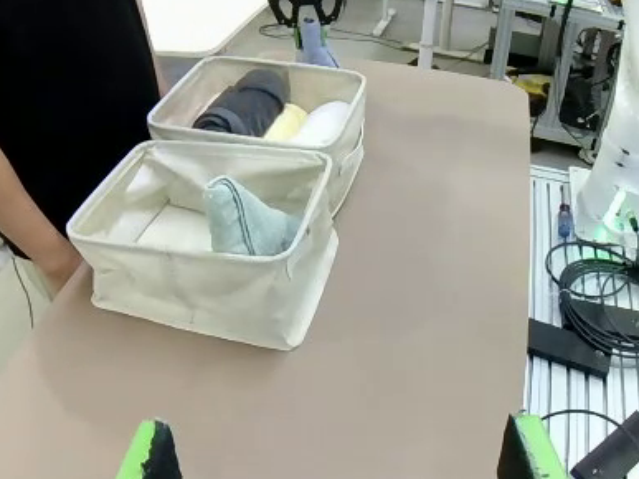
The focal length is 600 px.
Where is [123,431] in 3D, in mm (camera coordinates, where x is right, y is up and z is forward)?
(-211, -204, 593)

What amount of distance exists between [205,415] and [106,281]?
209 millimetres

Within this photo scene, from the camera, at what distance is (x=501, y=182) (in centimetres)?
93.0

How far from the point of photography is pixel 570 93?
277.9cm

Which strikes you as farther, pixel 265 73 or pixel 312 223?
pixel 265 73

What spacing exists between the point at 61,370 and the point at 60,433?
3.43 inches

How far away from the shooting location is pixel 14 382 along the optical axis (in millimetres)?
632

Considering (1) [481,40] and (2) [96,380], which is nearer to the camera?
(2) [96,380]

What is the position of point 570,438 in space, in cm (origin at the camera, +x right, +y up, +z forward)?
(34.7, -27.2, 74.4)

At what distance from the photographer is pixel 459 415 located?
0.614 meters

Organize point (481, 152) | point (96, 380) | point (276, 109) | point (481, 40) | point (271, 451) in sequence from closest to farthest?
point (271, 451) < point (96, 380) < point (276, 109) < point (481, 152) < point (481, 40)

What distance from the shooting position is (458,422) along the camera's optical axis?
60.7 cm

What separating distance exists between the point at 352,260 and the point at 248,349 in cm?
19.5

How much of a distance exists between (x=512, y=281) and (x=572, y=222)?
387 millimetres

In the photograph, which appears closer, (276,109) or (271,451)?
(271,451)

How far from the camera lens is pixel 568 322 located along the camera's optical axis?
0.894 metres

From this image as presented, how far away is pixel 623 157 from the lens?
3.212ft

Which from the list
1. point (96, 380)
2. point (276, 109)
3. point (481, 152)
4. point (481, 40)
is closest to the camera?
point (96, 380)

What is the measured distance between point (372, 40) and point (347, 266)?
10.800 feet

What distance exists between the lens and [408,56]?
3.598 m

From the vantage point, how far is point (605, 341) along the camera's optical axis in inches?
33.35

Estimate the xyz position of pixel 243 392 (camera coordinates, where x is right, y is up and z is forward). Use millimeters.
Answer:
(-83, -166, 635)

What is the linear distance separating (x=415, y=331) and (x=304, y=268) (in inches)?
6.03
